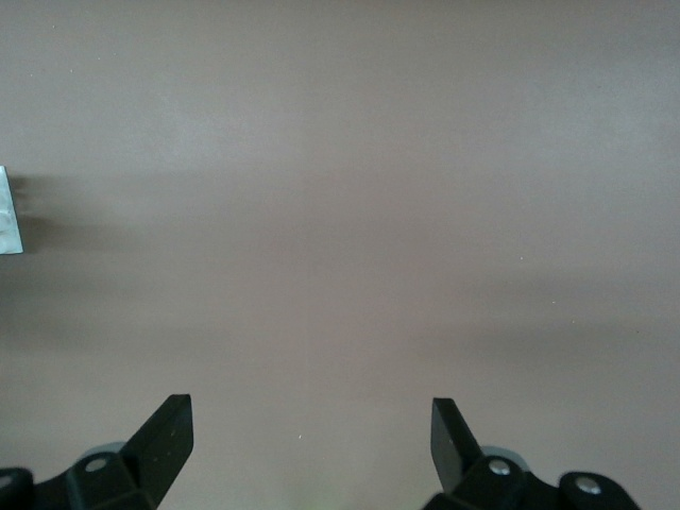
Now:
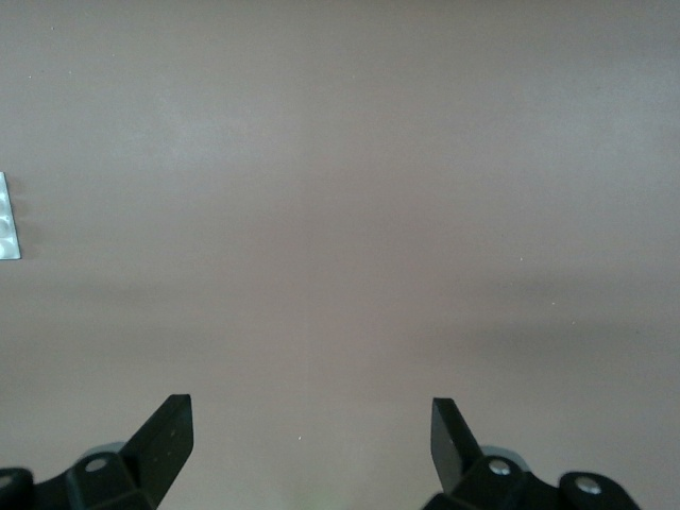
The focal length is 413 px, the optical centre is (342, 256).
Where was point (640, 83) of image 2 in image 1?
[640, 82]
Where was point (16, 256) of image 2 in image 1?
[18, 251]
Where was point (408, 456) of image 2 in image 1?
[408, 455]
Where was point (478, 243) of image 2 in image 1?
[479, 242]
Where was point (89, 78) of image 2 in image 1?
[91, 76]
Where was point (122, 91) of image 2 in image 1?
[124, 90]
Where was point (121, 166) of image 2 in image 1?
[122, 164]
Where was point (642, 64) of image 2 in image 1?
[642, 63]
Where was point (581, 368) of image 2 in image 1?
[582, 367]
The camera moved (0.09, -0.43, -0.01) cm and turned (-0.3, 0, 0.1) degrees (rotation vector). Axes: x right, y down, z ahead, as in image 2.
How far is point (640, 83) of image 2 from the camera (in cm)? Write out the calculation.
Same point in image 1: (640, 82)
Lens distortion: small
With the camera's turn undone = (640, 82) rotated by (0.3, 0, -0.1) degrees = (640, 79)
Parallax in y = 79 − 83 = -4 px, too small to triangulate
Depth by eye ≈ 52.3 cm
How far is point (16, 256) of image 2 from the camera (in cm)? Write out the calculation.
Same point in image 1: (18, 251)
Lens distortion: small
With the camera's turn undone = (18, 251) rotated by (0.3, 0, -0.1) degrees = (18, 249)
Parallax in y = 249 − 256 = -7 px, too small to triangulate
Depth by eye ≈ 61.4 cm
